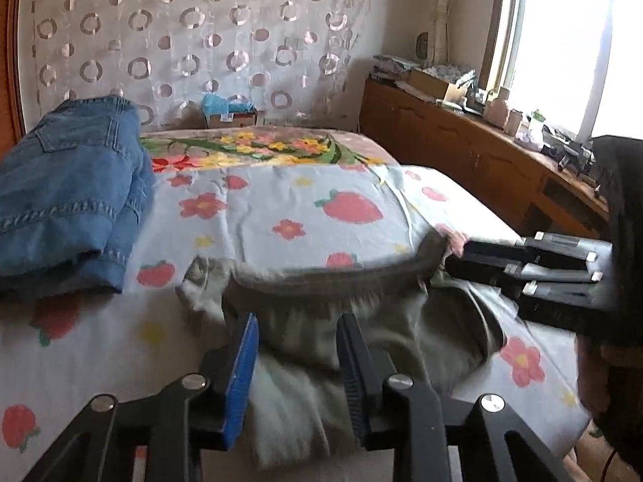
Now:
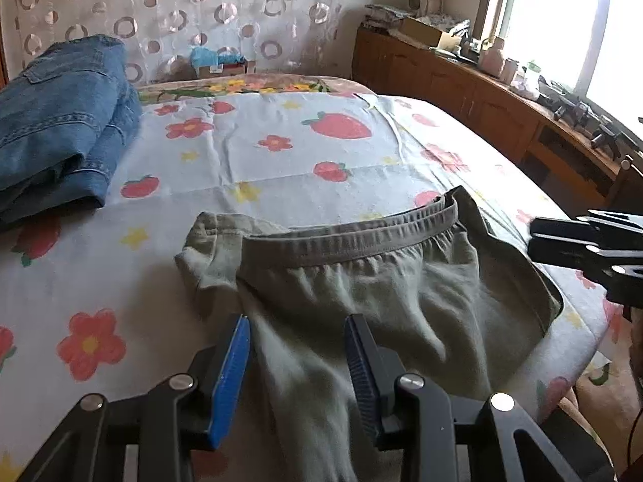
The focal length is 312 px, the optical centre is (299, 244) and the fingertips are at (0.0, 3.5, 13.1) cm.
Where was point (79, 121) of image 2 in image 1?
[95, 211]
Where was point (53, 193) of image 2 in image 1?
[70, 279]
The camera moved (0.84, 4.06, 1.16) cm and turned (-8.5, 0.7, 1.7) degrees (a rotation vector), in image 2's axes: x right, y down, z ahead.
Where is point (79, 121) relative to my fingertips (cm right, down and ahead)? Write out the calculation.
Same point in image 1: (95, 211)
Lens distortion: too large to triangulate
Depth ≈ 16.8 cm
Right of the camera ≈ -15.6 cm
Down from the camera ≈ -8.8 cm
Offset = (right, down, depth) - fingertips = (-15.6, -8.8, 16.8) - (0.0, 3.5, 13.1) = (-15.6, -12.3, 3.7) cm
Would closing now pinch that exact spot? no
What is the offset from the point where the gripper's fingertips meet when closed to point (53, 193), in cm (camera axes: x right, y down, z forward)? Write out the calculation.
Same point in image 1: (70, 279)
Lens distortion: too large to triangulate
Depth ≈ 16.9 cm
Right of the camera ≈ -17.6 cm
Down from the camera ≈ -3.6 cm
Offset = (right, down, depth) - fingertips = (-17.6, -3.6, 16.9) - (0.0, 3.5, 13.1) = (-17.6, -7.1, 3.8) cm
Would closing now pinch that exact spot? no
